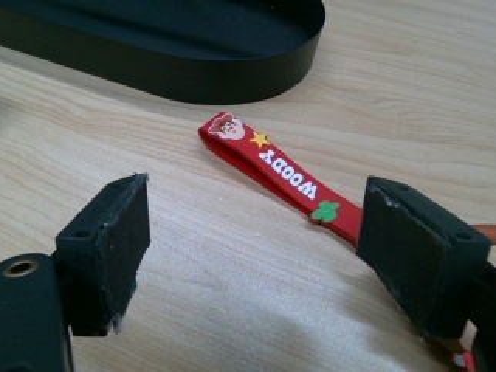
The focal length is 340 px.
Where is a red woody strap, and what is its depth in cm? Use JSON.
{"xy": [282, 177], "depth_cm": 15.8}
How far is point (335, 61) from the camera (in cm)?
24.5
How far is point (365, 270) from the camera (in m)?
0.141
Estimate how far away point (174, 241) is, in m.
0.143
